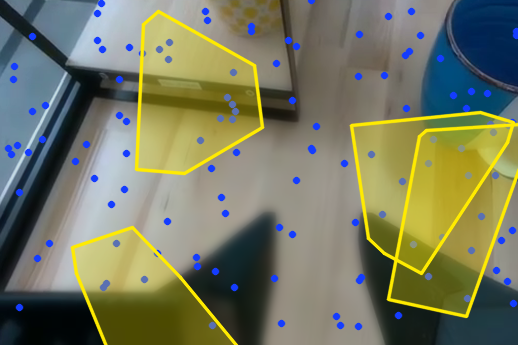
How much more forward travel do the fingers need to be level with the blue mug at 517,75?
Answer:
15.4 cm
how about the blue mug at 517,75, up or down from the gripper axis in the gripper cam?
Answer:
up
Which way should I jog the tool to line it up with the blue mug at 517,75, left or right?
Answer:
right
